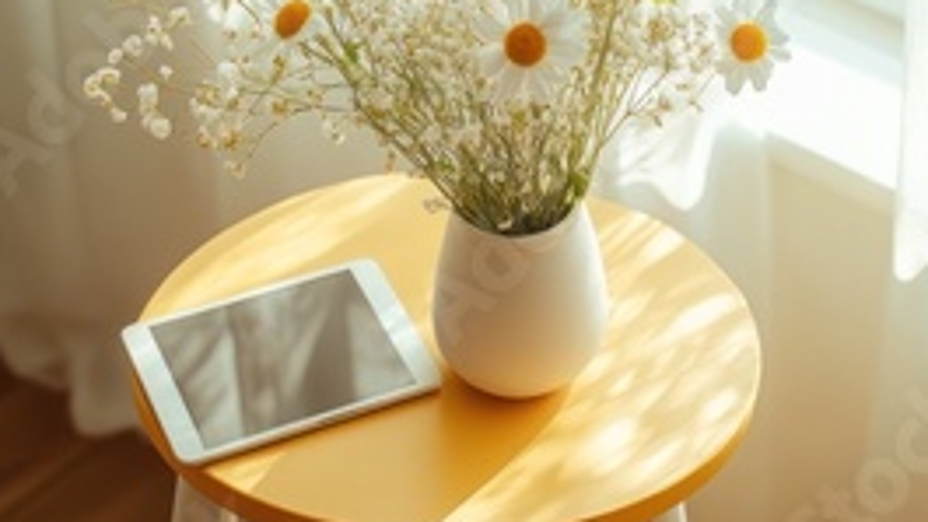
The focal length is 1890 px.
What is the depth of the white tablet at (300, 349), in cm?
141.9
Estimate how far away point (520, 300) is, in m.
1.35
